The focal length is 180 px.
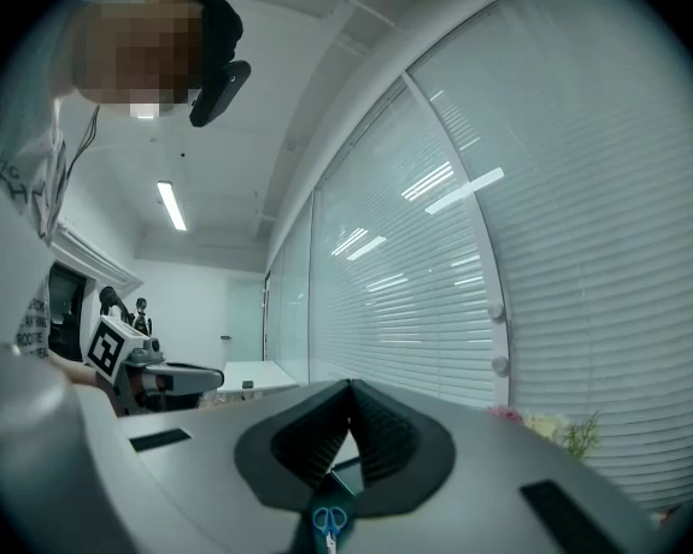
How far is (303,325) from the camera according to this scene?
1.293 metres

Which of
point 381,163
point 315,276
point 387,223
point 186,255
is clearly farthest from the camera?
point 186,255

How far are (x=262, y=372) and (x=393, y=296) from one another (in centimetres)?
163.6

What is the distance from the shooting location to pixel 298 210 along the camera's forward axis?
6.156ft

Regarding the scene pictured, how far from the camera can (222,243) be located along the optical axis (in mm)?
3739

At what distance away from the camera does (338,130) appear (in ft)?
4.121

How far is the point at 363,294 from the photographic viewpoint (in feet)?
2.414

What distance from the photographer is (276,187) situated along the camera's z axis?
2847 mm

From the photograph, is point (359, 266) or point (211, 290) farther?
point (211, 290)

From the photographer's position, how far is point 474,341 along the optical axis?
1.133 ft

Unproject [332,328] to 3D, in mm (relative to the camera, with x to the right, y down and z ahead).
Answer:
(-77, 268, 923)

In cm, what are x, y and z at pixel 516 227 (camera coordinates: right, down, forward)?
(36.0, -11.3, 29.5)

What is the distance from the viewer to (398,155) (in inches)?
25.92

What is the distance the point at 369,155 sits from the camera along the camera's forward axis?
0.851 metres

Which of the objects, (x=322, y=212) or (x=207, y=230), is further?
(x=207, y=230)

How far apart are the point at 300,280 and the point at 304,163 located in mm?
1619

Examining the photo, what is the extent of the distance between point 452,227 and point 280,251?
8.333ft

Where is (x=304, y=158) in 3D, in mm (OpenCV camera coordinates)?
(-560, -1567, 2156)

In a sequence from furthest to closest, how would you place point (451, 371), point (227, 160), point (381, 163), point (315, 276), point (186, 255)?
point (186, 255), point (227, 160), point (315, 276), point (381, 163), point (451, 371)

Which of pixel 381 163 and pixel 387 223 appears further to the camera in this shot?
pixel 381 163

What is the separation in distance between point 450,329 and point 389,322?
21.8 centimetres

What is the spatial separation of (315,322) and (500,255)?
102.2 centimetres

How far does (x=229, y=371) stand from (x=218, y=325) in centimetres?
229.9
